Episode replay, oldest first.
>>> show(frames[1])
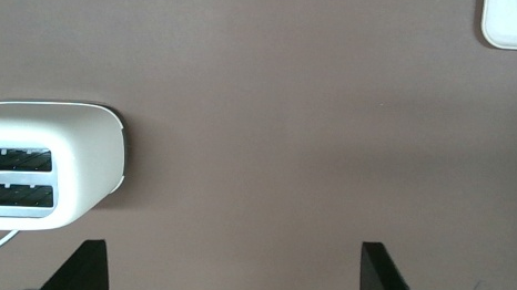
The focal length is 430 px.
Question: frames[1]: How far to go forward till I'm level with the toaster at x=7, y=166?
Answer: 338 millimeters

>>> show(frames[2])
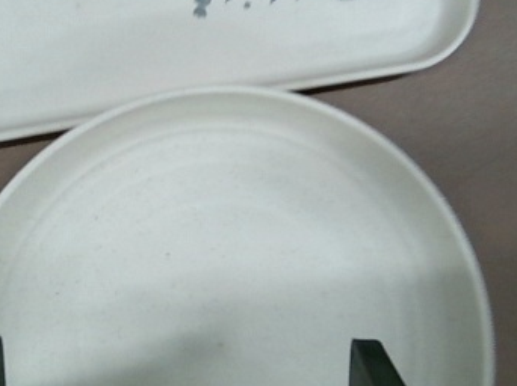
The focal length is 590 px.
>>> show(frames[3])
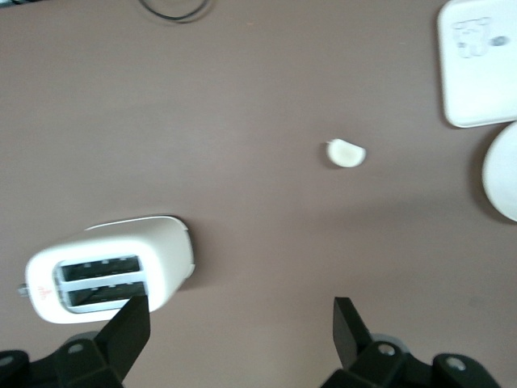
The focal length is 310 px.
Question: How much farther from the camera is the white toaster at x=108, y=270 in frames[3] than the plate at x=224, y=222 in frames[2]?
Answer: 268 millimeters

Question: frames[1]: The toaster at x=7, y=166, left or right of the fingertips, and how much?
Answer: left: 291 millimeters

